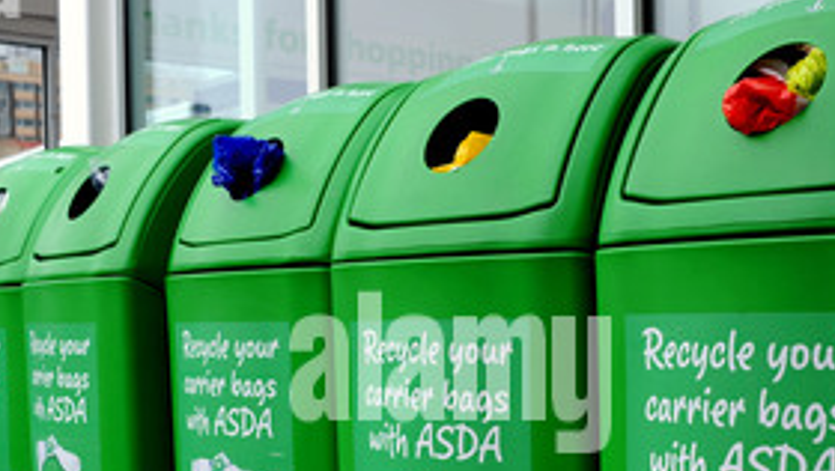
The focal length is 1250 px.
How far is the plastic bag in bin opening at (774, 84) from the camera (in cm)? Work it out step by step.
Edges: (732, 129), (820, 49)
Actual span ~ 20.0 cm
Span in the image = sqrt((820 - 732)**2 + (129 - 49)**2) = 119 px
Depth = focal length * actual span / span in the image = 1250 * 20.0 / 119 = 210.1 cm
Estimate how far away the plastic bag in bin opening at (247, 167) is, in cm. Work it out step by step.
Edges: (210, 162), (284, 162)
Actual span ~ 18.7 cm
Span in the image = 284 - 210 = 74 px
Depth = focal length * actual span / span in the image = 1250 * 18.7 / 74 = 315.9 cm
